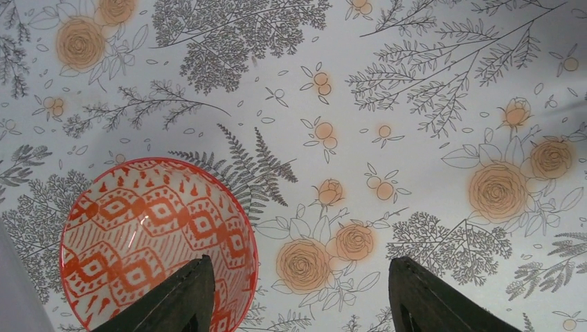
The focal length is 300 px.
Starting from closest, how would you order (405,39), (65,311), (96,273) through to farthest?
(96,273) → (405,39) → (65,311)

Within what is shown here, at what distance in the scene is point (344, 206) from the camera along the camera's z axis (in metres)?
0.21

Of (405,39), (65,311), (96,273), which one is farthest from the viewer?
(65,311)

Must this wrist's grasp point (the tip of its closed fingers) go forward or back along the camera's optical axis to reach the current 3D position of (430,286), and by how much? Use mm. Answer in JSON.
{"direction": "back", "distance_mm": 26}

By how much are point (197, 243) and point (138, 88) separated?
0.407ft

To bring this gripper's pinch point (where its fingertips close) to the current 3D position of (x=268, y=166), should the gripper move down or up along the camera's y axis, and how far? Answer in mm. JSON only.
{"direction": "up", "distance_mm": 34}

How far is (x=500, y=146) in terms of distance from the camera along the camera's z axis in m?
0.21

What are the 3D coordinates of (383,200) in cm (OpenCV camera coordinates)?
(6.3, 2.5, 21.3)

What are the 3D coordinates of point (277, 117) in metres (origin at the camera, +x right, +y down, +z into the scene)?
(-0.012, -0.035, 0.217)

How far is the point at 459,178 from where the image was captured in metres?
0.21

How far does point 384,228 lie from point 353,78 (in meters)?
0.11

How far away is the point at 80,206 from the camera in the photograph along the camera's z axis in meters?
0.17

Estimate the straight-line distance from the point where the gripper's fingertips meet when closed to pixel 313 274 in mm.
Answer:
132

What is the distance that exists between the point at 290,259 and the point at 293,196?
0.05 m

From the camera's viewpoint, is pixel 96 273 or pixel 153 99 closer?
pixel 96 273

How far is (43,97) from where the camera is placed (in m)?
0.23

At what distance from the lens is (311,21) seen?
0.21 metres

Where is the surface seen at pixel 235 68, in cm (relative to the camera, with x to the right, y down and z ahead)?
(-4.3, -7.1, 21.9)

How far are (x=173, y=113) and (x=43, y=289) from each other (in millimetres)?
175

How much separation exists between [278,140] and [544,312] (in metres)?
0.22

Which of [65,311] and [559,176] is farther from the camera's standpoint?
[65,311]

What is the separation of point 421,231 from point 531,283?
84 mm

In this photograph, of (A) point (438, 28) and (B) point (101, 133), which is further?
(B) point (101, 133)

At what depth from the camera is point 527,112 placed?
0.20 m

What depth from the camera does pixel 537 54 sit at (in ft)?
0.66

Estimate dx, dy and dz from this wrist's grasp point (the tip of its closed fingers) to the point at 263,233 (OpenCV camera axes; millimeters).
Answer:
(-25, 16, 125)

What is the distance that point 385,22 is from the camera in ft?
0.69
